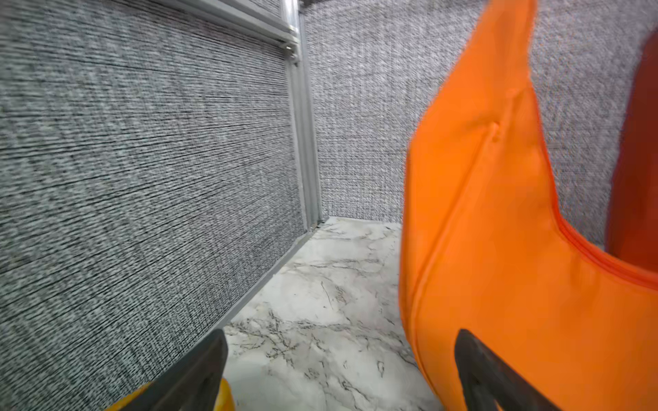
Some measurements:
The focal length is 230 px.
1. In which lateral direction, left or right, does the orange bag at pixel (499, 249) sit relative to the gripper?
right
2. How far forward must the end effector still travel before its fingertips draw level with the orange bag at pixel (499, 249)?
about 0.046 meters
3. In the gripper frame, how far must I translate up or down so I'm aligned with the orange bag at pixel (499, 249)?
0.009 meters up
